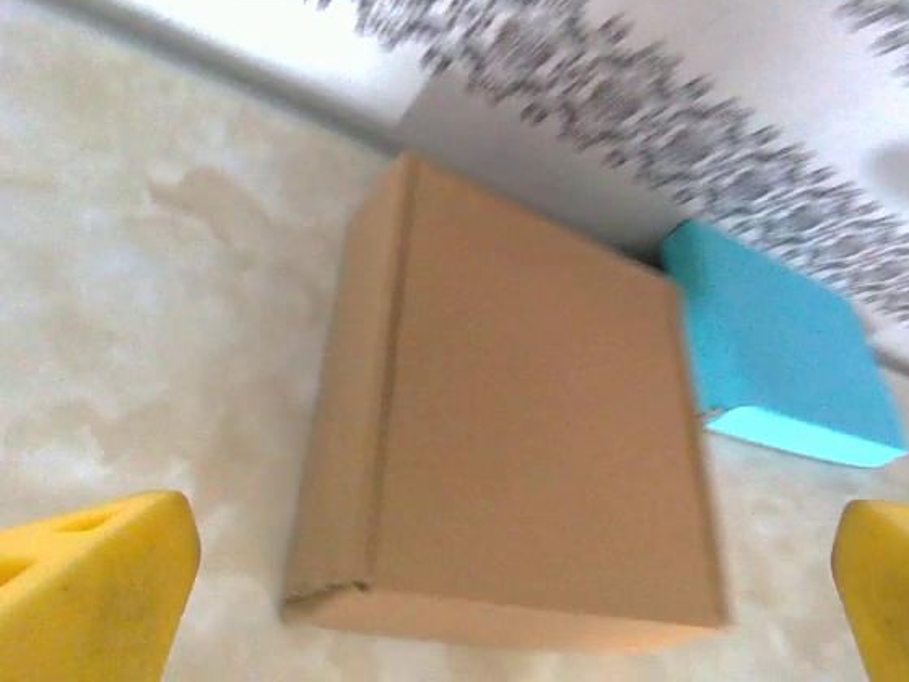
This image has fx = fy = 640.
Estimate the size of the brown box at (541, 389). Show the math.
True size ~ 16.3 cm
Edge pixels: (498, 646), (568, 232)
Apparent size = sqrt((568 - 498)**2 + (646 - 232)**2) = 420 px
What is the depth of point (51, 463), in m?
0.17
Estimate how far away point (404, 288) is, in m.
0.21
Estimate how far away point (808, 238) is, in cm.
44.6
